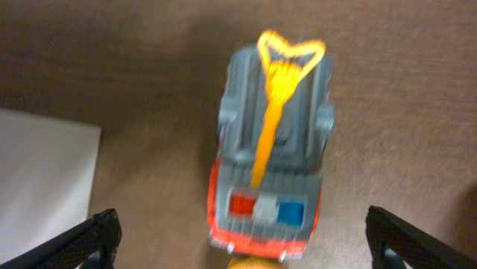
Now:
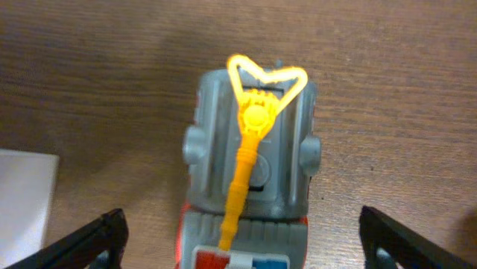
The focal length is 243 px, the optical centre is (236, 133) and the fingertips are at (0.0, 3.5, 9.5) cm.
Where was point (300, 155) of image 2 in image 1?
[317, 117]
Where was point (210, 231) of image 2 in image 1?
[241, 178]
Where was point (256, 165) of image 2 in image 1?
[279, 125]
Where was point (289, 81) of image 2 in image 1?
[309, 54]
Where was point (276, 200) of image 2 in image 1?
[295, 154]
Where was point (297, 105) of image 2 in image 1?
[314, 77]
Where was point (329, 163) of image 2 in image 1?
[342, 138]
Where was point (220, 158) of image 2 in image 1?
[250, 120]
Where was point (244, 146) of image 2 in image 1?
[270, 108]
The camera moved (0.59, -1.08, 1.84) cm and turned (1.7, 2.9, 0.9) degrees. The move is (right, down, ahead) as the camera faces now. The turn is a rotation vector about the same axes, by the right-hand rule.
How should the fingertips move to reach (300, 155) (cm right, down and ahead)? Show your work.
Same point in image 1: (317, 117)
Lens distortion: small
Without the rotation = (317, 117) rotated by (-1.7, -2.9, -0.9) degrees = (303, 123)
Parallax in y = 123 − 155 = -32 px
Pixels from centre = 123 − 133 = -10 px
Depth = (focal length × move down − pixels from centre × move ahead) / parallax = (243 × (-1.08) − (-10) × 1.84) / (-32) = (-262.44 − (-18.4)) / (-32) = -244.04 / (-32) = 7.6 cm
Right of the camera = (x − centre x) × depth / focal length = (300 − 236) × 7.6 / 243 = 2.0 cm
Down from the camera = (y − centre y) × depth / focal length = (155 − 133) × 7.6 / 243 = 0.7 cm
From the fingertips = (right, down, depth) − fingertips = (2.0, 0.7, 7.6) − (0.0, 3.5, 9.5) = (2.0, -2.8, -1.9) cm
Between the fingers? no
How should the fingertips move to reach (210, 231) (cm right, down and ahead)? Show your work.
Same point in image 1: (241, 178)
Lens distortion: small
Without the rotation = (241, 178) rotated by (-1.7, -2.9, -0.9) degrees = (229, 186)
Parallax in y = 186 − 231 = -45 px
Pixels from centre = 186 − 133 = 53 px
Depth = (focal length × move down − pixels from centre × move ahead) / parallax = (243 × (-1.08) − 53 × 1.84) / (-45) = (-262.44 − 97.52) / (-45) = -359.96 / (-45) = 8.0 cm
Right of the camera = (x − centre x) × depth / focal length = (210 − 236) × 8.0 / 243 = -0.9 cm
Down from the camera = (y − centre y) × depth / focal length = (231 − 133) × 8.0 / 243 = 3.2 cm
From the fingertips = (right, down, depth) − fingertips = (-0.9, 3.2, 8.0) − (0.0, 3.5, 9.5) = (-0.9, -0.3, -1.5) cm
Between the fingers? yes
